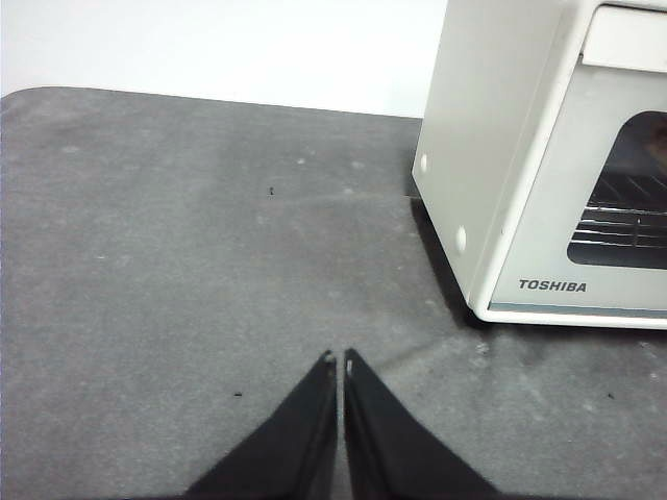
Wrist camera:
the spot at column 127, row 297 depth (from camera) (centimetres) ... 30.7
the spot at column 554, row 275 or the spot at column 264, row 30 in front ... spot at column 554, row 275
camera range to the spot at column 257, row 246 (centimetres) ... 37.4
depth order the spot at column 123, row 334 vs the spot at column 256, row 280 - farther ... spot at column 256, row 280
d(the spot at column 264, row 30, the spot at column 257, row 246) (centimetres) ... 38.0
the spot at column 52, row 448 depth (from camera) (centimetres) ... 21.6
